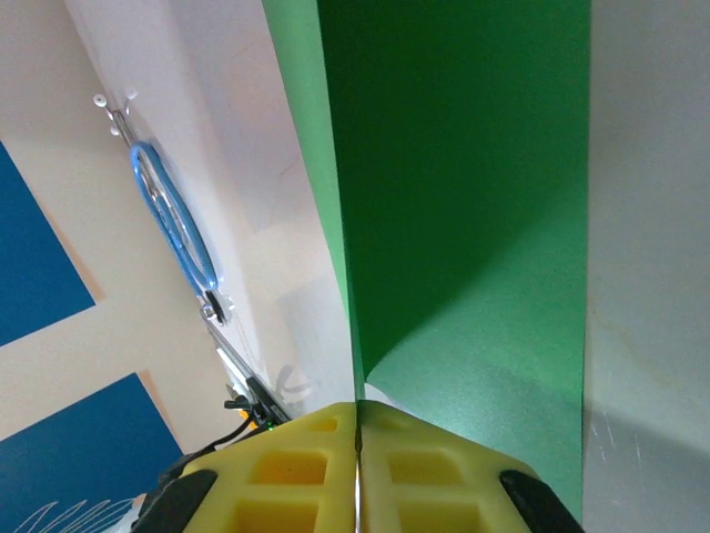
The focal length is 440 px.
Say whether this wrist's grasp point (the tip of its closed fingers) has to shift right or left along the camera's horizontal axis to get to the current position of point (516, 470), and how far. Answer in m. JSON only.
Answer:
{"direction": "right", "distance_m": 0.023}

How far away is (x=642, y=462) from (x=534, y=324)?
0.035 meters

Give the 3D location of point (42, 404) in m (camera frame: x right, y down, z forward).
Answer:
(-0.429, 0.191, 0.596)

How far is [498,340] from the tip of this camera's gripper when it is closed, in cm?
4.0

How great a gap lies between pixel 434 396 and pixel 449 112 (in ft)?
0.316

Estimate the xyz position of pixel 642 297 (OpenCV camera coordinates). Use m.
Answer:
(0.049, 0.005, 0.073)

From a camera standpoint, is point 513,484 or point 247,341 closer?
point 513,484

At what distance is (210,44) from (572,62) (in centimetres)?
16.5

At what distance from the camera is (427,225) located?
4.32 inches

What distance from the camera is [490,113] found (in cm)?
8.1

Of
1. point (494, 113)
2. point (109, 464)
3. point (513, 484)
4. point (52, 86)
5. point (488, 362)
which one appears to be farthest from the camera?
point (109, 464)

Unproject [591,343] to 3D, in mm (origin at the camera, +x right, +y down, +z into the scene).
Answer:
(48, 15, 86)

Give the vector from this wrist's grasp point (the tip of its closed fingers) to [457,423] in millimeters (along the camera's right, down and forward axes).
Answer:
(33, 18, 50)

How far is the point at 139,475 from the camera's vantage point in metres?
0.703

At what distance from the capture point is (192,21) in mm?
190

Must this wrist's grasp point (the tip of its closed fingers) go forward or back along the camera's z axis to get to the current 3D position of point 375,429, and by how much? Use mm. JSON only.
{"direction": "back", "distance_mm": 17}

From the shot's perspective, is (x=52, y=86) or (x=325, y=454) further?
(x=52, y=86)

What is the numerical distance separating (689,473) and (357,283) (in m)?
0.102

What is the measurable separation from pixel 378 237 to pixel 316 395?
0.201m

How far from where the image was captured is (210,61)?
193mm

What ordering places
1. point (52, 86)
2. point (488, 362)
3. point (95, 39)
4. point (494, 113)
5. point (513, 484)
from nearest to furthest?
point (513, 484) → point (494, 113) → point (488, 362) → point (95, 39) → point (52, 86)

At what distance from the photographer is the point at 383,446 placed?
0.232ft

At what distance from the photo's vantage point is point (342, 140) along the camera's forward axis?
4.96 inches

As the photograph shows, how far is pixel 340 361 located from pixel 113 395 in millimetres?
569

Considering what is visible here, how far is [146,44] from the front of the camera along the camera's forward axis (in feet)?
0.891

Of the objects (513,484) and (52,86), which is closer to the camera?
(513,484)

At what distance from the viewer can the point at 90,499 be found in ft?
2.175
